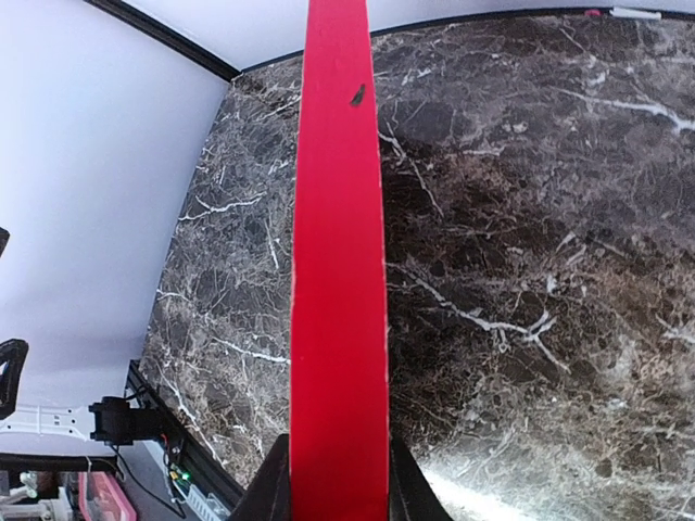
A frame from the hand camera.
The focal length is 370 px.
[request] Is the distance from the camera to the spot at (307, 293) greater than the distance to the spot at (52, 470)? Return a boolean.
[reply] false
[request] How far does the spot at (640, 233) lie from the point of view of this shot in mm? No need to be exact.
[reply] 245
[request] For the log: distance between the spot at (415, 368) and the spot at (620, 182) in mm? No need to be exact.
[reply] 265
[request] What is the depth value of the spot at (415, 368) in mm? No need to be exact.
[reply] 351
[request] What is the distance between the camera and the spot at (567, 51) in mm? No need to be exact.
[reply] 312
